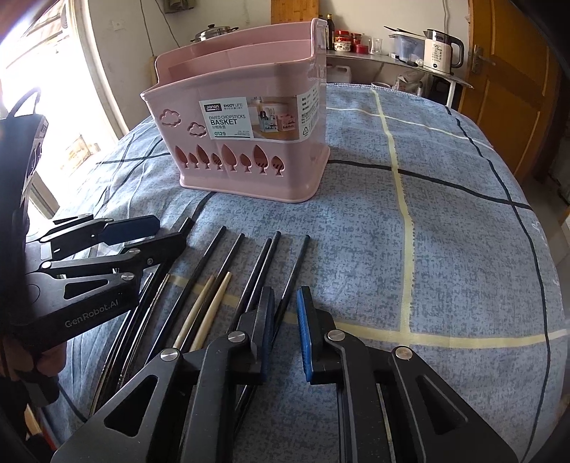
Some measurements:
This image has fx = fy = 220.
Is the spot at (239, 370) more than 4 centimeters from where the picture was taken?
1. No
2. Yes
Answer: 2
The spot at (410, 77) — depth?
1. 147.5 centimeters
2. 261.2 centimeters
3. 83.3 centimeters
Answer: 3
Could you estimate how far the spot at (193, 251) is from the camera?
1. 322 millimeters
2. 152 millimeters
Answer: 2
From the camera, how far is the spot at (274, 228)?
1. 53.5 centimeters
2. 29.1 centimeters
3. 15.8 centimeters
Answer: 3
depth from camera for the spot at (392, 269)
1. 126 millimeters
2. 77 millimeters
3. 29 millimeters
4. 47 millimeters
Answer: 1
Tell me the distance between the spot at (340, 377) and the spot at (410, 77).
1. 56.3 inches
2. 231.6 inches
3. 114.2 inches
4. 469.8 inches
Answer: 1
